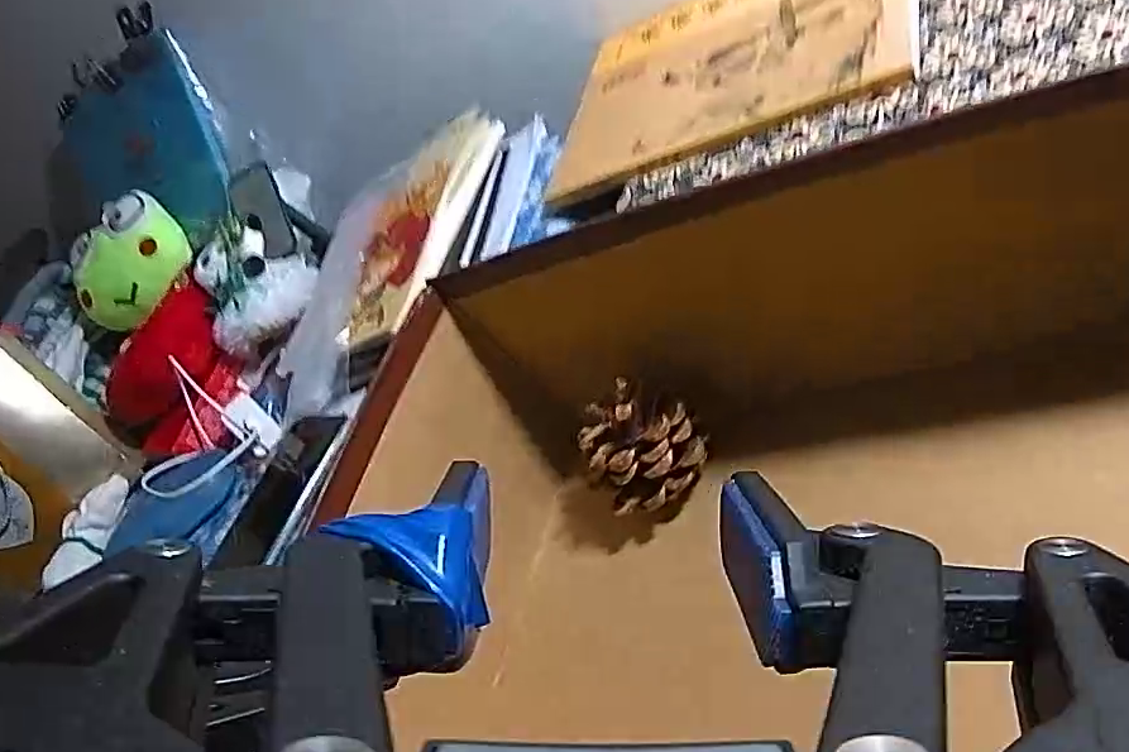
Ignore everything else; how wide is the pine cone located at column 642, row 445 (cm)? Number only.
5.1

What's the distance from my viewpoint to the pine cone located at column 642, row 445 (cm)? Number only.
35.4

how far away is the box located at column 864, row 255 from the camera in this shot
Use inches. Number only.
11.8

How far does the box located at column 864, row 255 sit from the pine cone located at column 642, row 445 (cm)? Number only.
11.5

